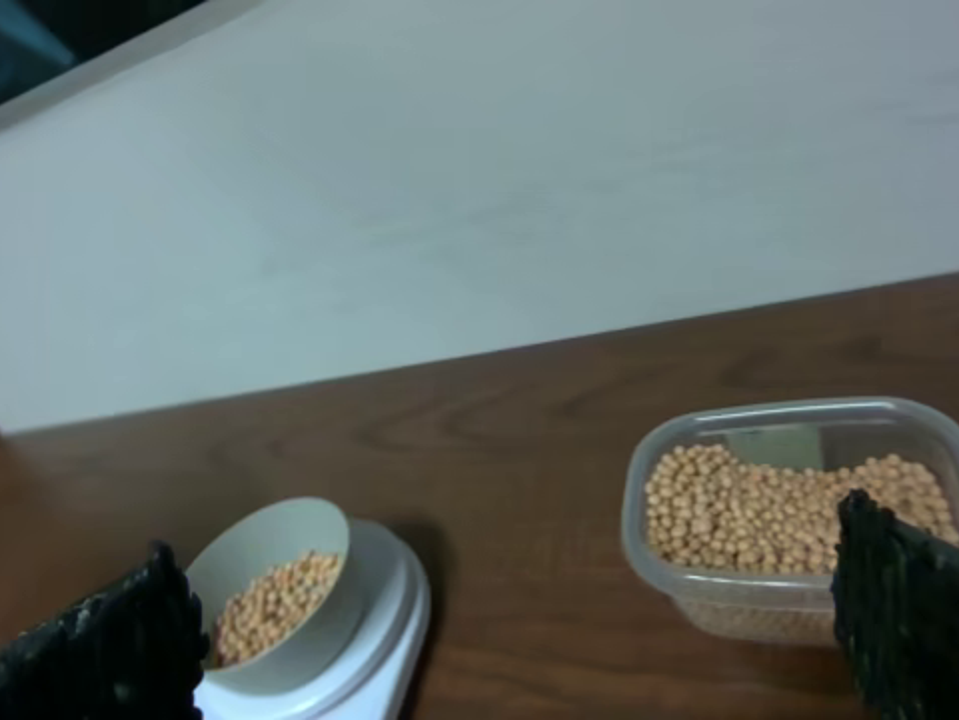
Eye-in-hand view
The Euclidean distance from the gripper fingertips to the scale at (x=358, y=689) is 31.1 cm.
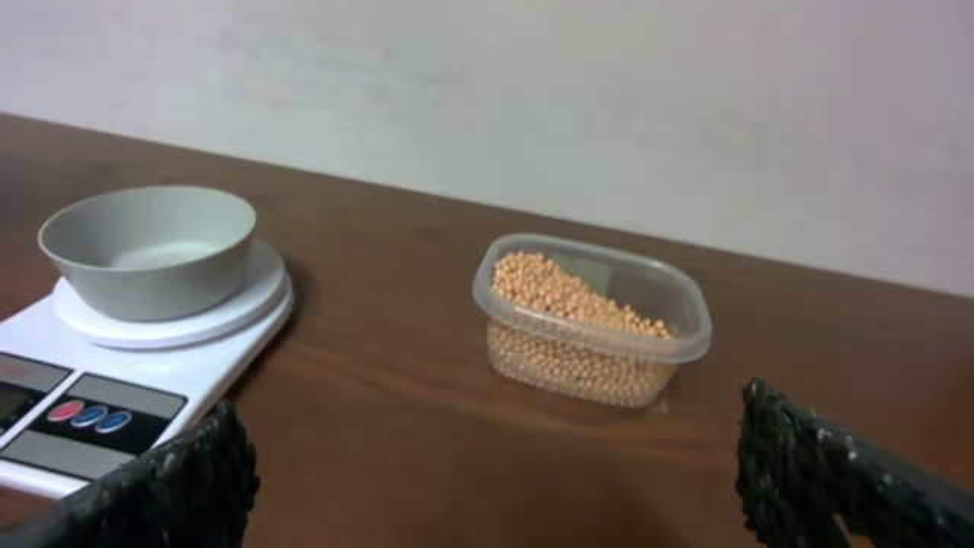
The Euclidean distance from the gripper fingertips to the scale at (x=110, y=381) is 28.5 cm.
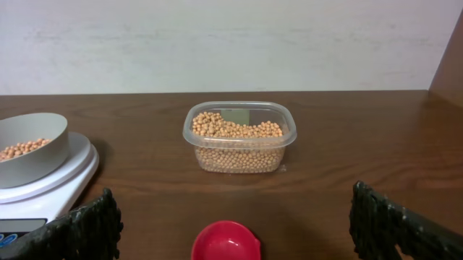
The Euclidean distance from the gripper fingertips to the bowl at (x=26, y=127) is 38.0 cm.
